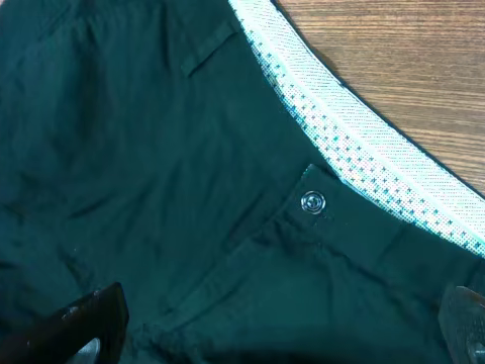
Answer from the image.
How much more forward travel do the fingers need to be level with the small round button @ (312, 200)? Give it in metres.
0.122 metres along the approach axis.
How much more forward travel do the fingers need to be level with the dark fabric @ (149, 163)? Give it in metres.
0.161 metres along the approach axis.
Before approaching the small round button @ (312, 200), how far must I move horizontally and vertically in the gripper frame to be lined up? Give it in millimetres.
The sideways and vertical offset from the gripper's axis to the small round button @ (312, 200) is 14 millimetres right and 32 millimetres down.
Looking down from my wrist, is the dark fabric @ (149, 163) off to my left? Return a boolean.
true
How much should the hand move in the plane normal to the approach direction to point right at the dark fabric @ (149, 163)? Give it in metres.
Aligning the claw with the dark fabric @ (149, 163) in the gripper's frame takes 0.110 metres left and 0.021 metres down.
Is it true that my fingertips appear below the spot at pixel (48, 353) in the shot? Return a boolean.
False.
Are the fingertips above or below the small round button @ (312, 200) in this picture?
The fingertips appear below the small round button @ (312, 200) in the picture.
